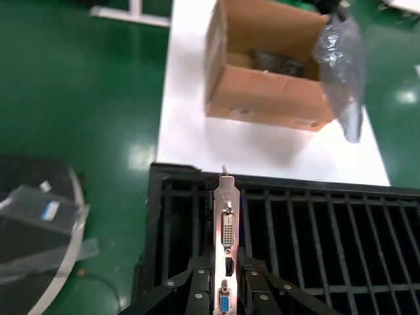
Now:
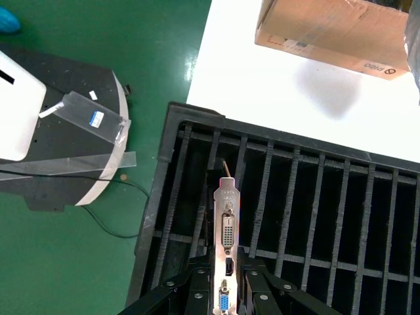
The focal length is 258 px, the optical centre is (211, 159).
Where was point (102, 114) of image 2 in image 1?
[56, 204]
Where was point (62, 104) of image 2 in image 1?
[9, 200]
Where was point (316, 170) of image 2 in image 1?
[286, 205]
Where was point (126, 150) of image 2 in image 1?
[85, 240]
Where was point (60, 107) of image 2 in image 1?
[7, 204]
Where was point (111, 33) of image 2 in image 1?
[60, 127]
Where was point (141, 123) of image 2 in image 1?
[97, 211]
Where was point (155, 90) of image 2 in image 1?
[109, 175]
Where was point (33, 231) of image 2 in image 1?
out of view
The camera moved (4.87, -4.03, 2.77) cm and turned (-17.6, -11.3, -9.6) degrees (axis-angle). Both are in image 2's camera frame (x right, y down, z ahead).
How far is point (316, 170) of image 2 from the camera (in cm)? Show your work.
In image 1: (286, 205)
Lens distortion: small
Without the rotation = (286, 205) rotated by (17.6, 11.3, 9.6) degrees = (341, 143)
Shift in y = 143 − 170 = -27 px
Pixels from centre = 143 − 159 = -16 px
Depth = (focal length × move down − pixels from centre × move ahead) / shift = (258 × (-4.03) − (-16) × 2.77) / (-27) = (-1039.74 − (-44.32)) / (-27) = -995.42 / (-27) = 36.9 cm
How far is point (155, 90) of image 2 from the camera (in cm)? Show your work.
In image 1: (109, 175)
Lens distortion: small
Without the rotation = (109, 175) rotated by (17.6, 11.3, 9.6) degrees = (167, 83)
Shift in x = 167 − 155 = 12 px
Pixels from centre = 167 − 211 = -44 px
Depth = (focal length × move right − pixels from centre × move ahead) / shift = (258 × 4.87 − (-44) × 2.77) / 12 = (1256.46 − (-121.88)) / 12 = 1378.34 / 12 = 114.9 cm
